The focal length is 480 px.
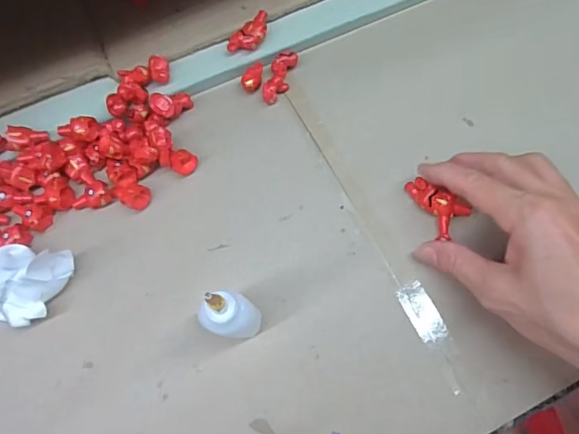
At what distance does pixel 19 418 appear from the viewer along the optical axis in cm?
28.2

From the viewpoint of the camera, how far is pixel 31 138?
1.061 ft

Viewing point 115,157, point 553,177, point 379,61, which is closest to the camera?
point 553,177

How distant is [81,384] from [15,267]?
8.0cm

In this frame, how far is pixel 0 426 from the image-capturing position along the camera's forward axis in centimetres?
28.1

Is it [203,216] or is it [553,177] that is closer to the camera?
[553,177]

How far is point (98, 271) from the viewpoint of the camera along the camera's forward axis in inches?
12.25

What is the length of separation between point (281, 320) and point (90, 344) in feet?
0.387

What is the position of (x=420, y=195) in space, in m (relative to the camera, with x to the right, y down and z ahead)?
(0.085, -0.014, 0.311)

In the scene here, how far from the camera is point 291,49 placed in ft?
1.165

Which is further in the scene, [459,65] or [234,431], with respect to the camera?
[459,65]

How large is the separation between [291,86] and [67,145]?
0.162 m

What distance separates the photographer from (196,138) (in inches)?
13.35

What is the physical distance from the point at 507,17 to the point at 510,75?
0.170 ft

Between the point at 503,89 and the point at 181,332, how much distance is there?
0.286 m

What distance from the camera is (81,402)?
283mm

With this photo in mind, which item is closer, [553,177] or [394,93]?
[553,177]

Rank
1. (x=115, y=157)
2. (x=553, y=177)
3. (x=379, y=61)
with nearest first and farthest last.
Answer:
1. (x=553, y=177)
2. (x=115, y=157)
3. (x=379, y=61)

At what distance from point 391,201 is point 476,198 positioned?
0.066 metres

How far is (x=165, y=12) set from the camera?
14.05 inches

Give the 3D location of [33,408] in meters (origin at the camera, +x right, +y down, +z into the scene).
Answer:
(-0.151, 0.113, 0.283)

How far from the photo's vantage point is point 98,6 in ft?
1.182

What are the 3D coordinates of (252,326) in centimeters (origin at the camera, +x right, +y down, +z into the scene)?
(-2.0, 6.1, 26.7)
